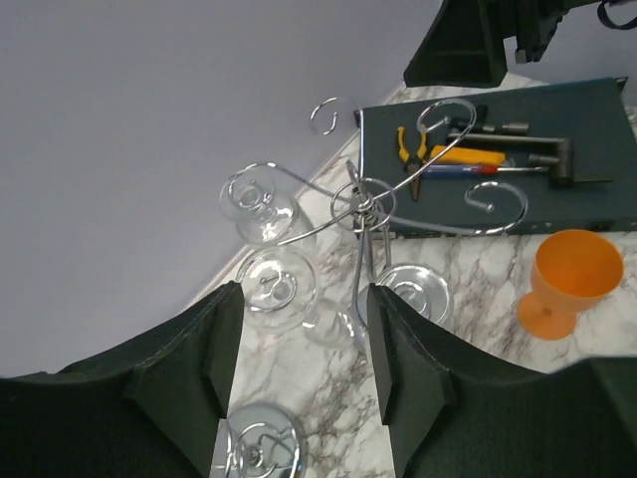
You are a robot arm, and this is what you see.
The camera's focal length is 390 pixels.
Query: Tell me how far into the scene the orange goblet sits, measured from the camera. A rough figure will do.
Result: Looks like 18 inches.
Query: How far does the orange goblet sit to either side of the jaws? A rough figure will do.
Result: My estimate is 12 inches to the right.
